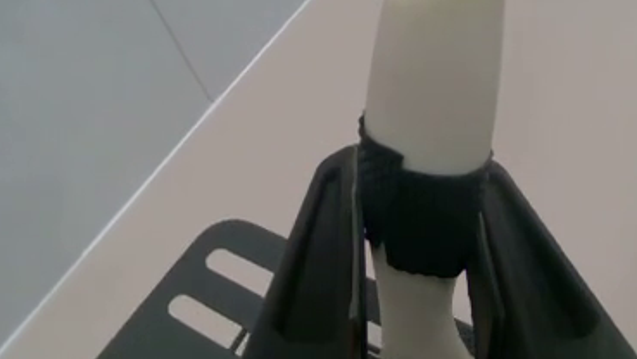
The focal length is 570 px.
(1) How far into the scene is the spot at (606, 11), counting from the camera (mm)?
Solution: 542
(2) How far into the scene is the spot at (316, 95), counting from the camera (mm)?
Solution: 591
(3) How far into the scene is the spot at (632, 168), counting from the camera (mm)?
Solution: 404
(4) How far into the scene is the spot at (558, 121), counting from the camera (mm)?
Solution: 459
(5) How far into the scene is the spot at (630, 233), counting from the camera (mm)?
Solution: 367
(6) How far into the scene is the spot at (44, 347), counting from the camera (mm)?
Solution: 471
